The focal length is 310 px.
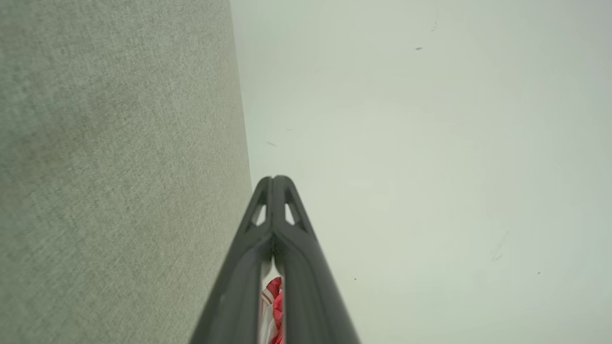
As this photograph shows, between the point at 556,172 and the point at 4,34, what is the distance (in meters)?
0.62

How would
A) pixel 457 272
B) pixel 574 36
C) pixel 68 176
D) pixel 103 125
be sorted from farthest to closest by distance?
pixel 457 272 → pixel 574 36 → pixel 103 125 → pixel 68 176

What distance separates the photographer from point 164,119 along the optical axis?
195 millimetres

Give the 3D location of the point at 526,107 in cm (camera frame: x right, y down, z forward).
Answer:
(30.5, -9.0, 45.0)

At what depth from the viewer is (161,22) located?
18.1cm

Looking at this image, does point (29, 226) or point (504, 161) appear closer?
point (29, 226)

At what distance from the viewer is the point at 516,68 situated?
0.43 metres

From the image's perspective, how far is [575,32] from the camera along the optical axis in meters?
0.41

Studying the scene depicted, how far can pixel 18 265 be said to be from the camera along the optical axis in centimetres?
9.5

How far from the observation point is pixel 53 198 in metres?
0.11

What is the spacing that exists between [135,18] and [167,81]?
48 millimetres

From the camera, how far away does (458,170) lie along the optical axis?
48.9 cm

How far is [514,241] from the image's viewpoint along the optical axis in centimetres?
53.0

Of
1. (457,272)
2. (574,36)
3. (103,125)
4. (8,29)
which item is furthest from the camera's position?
(457,272)

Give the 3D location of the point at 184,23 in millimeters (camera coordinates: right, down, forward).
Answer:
(-90, -111, 215)

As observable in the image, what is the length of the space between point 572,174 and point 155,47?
584mm

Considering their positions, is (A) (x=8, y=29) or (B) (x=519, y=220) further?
(B) (x=519, y=220)

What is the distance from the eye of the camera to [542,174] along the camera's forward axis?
19.08 inches

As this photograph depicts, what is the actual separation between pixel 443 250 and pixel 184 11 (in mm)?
530

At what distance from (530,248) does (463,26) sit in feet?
1.24

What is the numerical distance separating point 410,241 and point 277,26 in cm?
41.5

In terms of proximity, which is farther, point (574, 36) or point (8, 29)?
point (574, 36)

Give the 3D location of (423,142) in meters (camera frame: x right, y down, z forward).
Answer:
(0.173, -0.044, 0.474)
